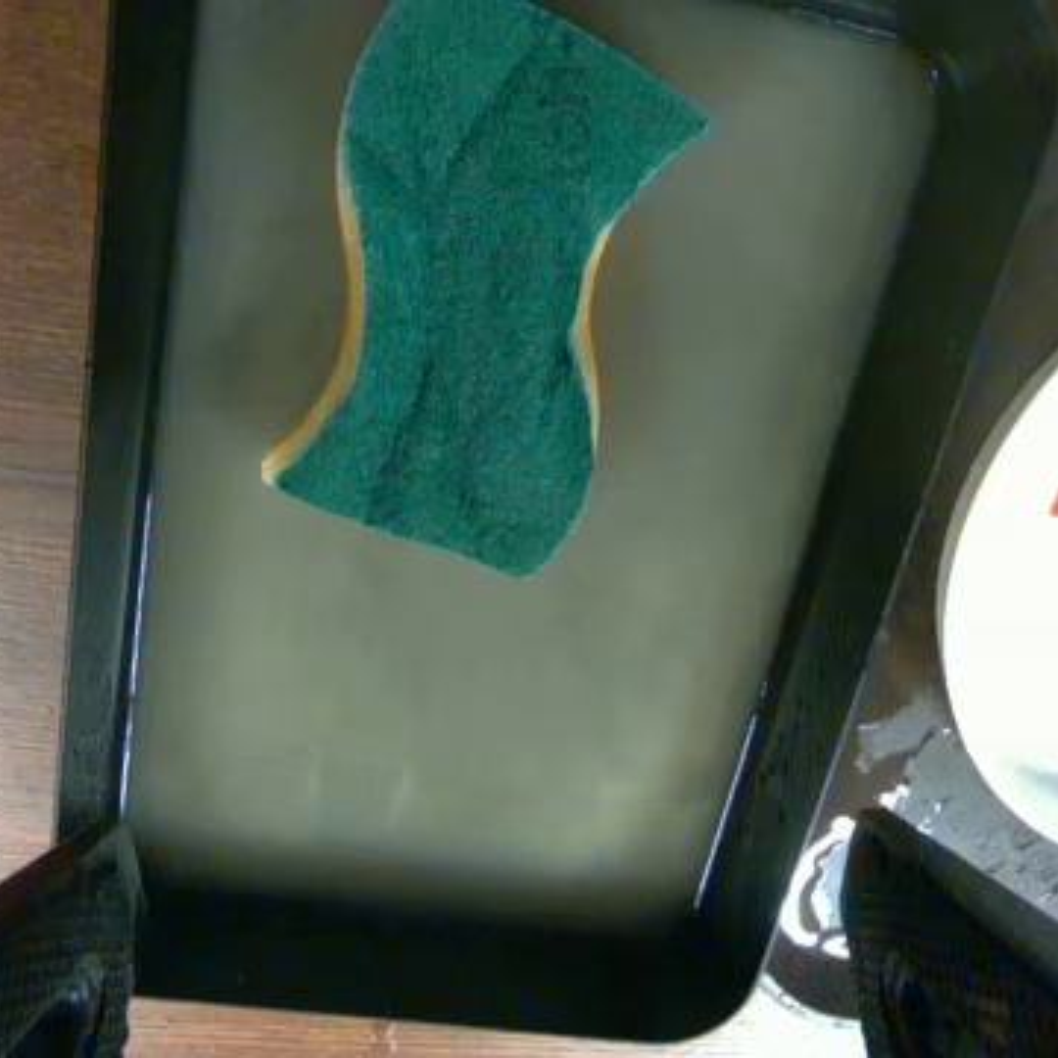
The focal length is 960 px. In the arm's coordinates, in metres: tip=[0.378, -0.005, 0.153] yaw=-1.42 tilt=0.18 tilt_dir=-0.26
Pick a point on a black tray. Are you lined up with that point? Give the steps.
Black tray: at (233, 950)
Going straight down, the gripper lands at: (453, 513)
Gap right in the image ≈ -0.061 m
Gap up in the image ≈ -0.128 m
Image right, in the arm's axes = (cos(yaw), sin(yaw)) = (cos(-1.42), sin(-1.42)) = (0.150, -0.989)
Image up, in the arm's axes = (-sin(yaw), cos(yaw)) = (0.989, 0.150)
Move = gap right × image right + gap up × image up = -0.061 × (0.150, -0.989) + (-0.128) × (0.989, 0.150) = (-0.136, 0.041) m
Target = tip + move = (0.378, -0.005) + (-0.136, 0.041) = (0.242, 0.036) m
Distance to move = √((-0.136)² + 0.041²) = 0.142 m
Lined up (within 0.02 m)? 0.142 ≥ 0.02, so no
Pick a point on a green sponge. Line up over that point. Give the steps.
Green sponge: at (512, 127)
Going straight down, the gripper lands at: (453, 513)
Gap right in the image ≈ 0.013 m
Gap up in the image ≈ 0.083 m
Image right, in the arm's axes = (cos(yaw), sin(yaw)) = (cos(-1.42), sin(-1.42)) = (0.150, -0.989)
Image up, in the arm's axes = (-sin(yaw), cos(yaw)) = (0.989, 0.150)
Move = gap right × image right + gap up × image up = 0.013 × (0.150, -0.989) + 0.083 × (0.989, 0.150) = (0.084, 0.000) m
Target = tip + move = (0.378, -0.005) + (0.084, 0.000) = (0.462, -0.005) m
Distance to move = √(0.084² + 0.000²) = 0.084 m
Lined up to begin with (within 0.02 m)? 0.084 ≥ 0.02, so no
